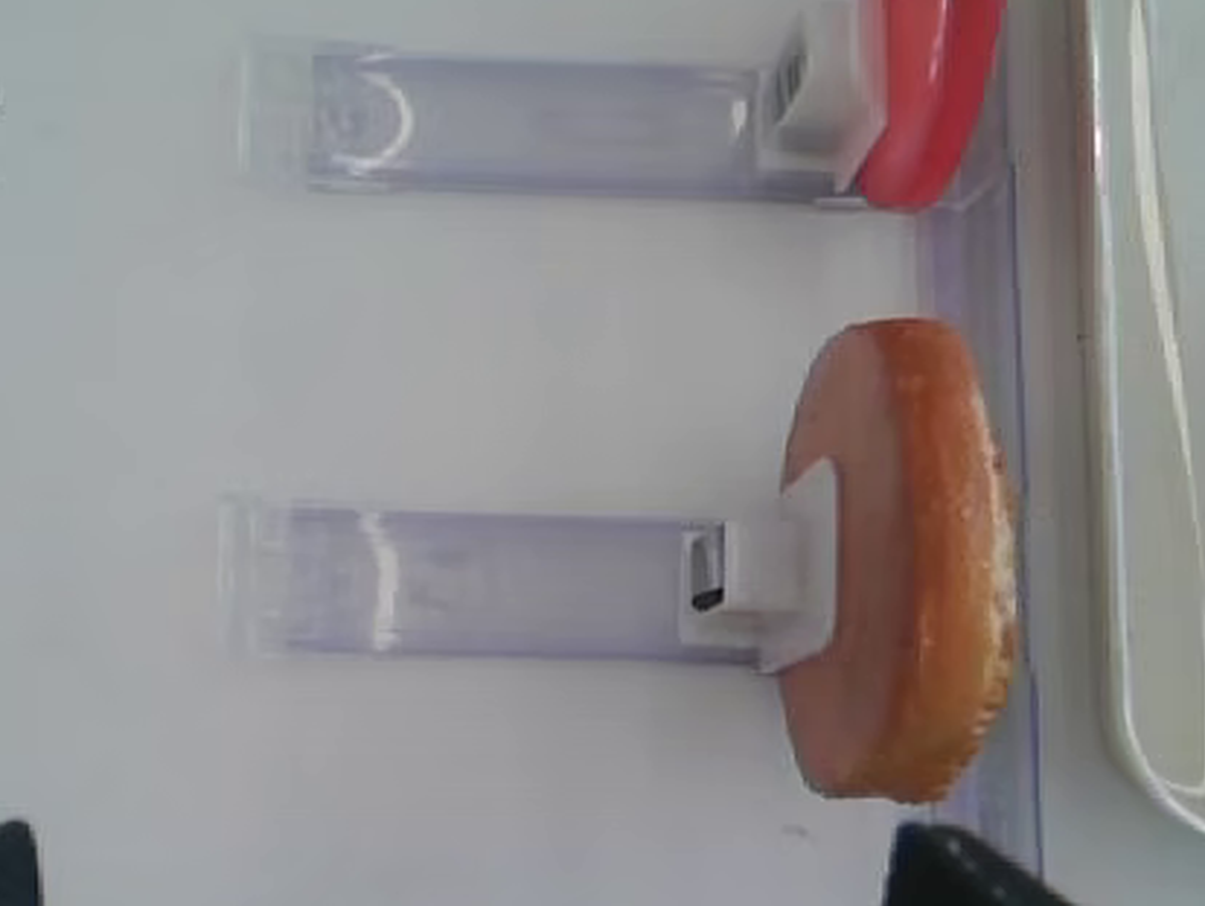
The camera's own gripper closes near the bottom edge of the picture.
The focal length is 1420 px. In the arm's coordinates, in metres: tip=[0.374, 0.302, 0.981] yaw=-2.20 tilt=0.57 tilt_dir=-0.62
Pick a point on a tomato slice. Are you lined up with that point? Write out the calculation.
Tomato slice: at (935, 106)
Going straight down, the gripper lands at: (455, 851)
Offset right in the picture ≈ 0.098 m
Offset up in the picture ≈ 0.146 m
Picture right, in the arm's axes = (cos(yaw), sin(yaw)) = (cos(-2.20), sin(-2.20)) = (-0.589, -0.808)
Picture up, in the arm's axes = (-sin(yaw), cos(yaw)) = (0.808, -0.589)
Move = offset right * picture right + offset up * picture up = 0.098 * (-0.589, -0.808) + 0.146 * (0.808, -0.589) = (0.060, -0.165) m
Goal = tip + move = (0.374, 0.302) + (0.060, -0.165) = (0.434, 0.137) m
Distance to move = sqrt(0.060^2 + (-0.165)^2) = 0.176 m
Lined up (within 0.02 m)? 0.176 >= 0.02, so no
